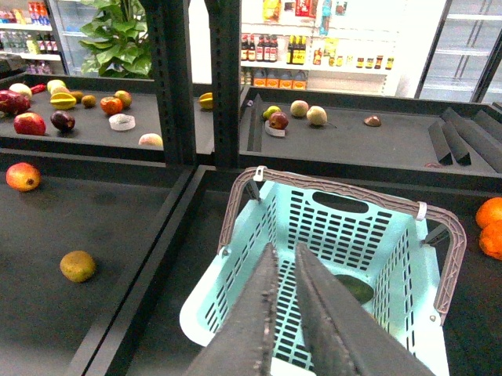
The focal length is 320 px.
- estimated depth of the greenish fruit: 62.7 cm
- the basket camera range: 64.9 cm
